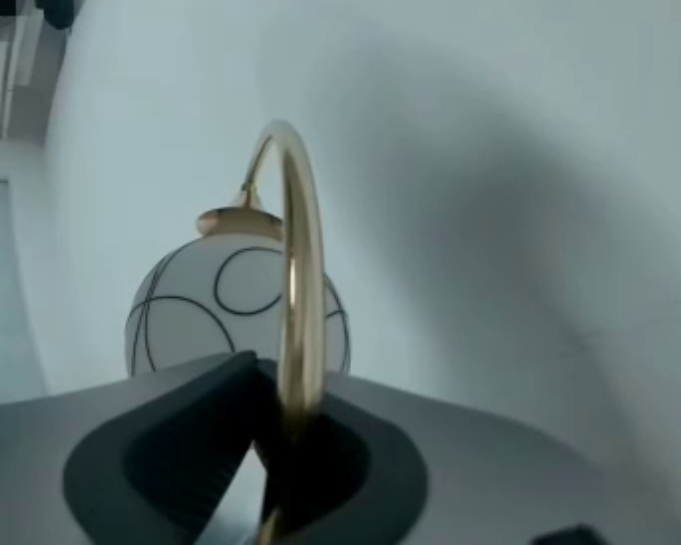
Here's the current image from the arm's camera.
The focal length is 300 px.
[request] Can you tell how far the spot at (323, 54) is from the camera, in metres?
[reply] 0.334 metres
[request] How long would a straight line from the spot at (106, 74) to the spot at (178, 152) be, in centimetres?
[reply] 60.7 centimetres
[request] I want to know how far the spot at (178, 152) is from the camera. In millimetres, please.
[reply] 525 millimetres
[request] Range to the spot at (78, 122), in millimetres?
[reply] 873 millimetres
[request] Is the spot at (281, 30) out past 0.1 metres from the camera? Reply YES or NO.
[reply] YES
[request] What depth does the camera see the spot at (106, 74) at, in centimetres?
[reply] 65.9 centimetres
